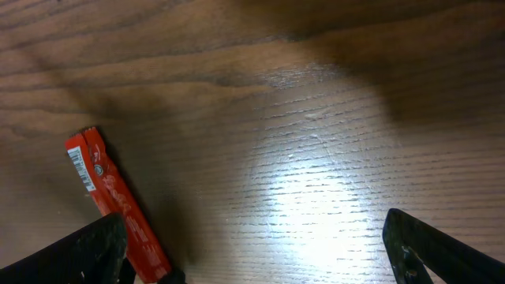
[request] To slide the red packet at (x=97, y=170) toward the centre of the photo, which side of it should I push, right or left?
[reply] Left.
[request] If someone wants the gripper to touch the red packet at (x=97, y=170), which way, left or right, should they move it in the camera's view?
[reply] Left.
[request] Hit the white barcode strip at (x=74, y=152) sideways toward the nearest side edge of the frame. Which way is that, left or right?
[reply] Left.
[request] To centre the white barcode strip at (x=74, y=152) by trimming the frame, which side should I trim, right or left?
[reply] Right.
